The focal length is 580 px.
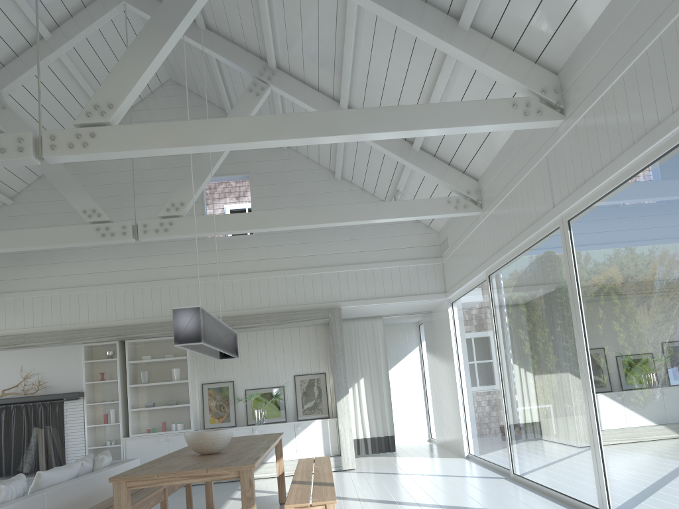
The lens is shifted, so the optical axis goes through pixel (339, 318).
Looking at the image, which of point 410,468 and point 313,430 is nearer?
point 410,468

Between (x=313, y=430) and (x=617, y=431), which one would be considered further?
(x=313, y=430)

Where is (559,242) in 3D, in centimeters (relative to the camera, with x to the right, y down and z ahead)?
(184, -64, 490)

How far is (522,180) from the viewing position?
552 cm

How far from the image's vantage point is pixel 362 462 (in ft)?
30.8

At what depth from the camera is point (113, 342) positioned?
8808 millimetres

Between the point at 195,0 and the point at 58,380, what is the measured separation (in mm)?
6245

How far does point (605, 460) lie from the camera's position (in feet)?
14.5

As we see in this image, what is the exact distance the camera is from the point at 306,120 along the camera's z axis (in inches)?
175

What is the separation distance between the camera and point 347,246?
9.06 meters

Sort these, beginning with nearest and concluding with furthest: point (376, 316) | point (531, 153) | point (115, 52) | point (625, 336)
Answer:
1. point (625, 336)
2. point (531, 153)
3. point (115, 52)
4. point (376, 316)

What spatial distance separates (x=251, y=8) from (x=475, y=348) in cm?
492

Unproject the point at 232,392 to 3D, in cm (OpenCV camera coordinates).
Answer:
(-166, 114, 905)

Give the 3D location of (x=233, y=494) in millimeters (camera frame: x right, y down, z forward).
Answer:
(-1342, 2214, 7371)

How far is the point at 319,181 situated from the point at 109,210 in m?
3.27

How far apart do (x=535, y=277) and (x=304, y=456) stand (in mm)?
4686

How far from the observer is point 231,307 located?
8.89 meters

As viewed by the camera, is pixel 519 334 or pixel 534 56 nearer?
pixel 534 56

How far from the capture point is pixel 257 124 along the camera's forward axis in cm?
443

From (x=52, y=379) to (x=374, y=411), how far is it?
16.9 ft

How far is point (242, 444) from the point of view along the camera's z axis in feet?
17.6

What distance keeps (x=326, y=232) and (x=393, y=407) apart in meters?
4.39

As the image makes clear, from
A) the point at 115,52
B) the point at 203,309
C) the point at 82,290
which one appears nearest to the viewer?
the point at 203,309
